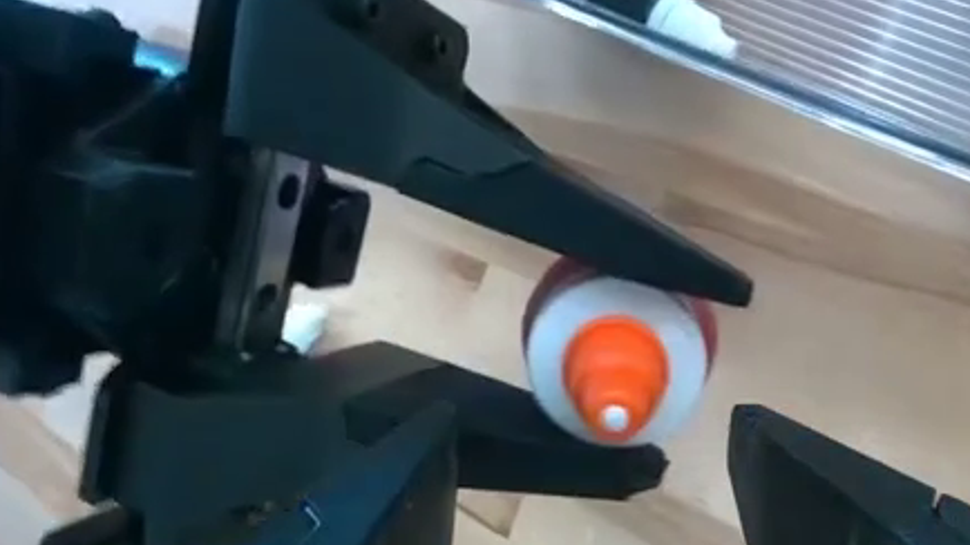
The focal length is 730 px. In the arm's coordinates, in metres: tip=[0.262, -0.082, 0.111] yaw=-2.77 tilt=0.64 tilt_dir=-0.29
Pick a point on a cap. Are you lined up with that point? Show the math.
Cap: pixel (615, 369)
Going straight down, the gripper lands at: (609, 445)
Gap right in the picture: about 0.002 m
Gap up in the picture: about 0.012 m
Picture right, in the arm's axes = (cos(yaw), sin(yaw)) = (cos(-2.77), sin(-2.77)) = (-0.932, -0.363)
Picture up, in the arm's axes = (-sin(yaw), cos(yaw)) = (0.363, -0.932)
Move = gap right * picture right + gap up * picture up = 0.002 * (-0.932, -0.363) + 0.012 * (0.363, -0.932) = (0.002, -0.012) m
Target = tip + move = (0.262, -0.082) + (0.002, -0.012) = (0.264, -0.094) m
Distance to move = sqrt(0.002^2 + (-0.012)^2) = 0.012 m
Lined up (within 0.02 m)? 0.012 < 0.02, so yes
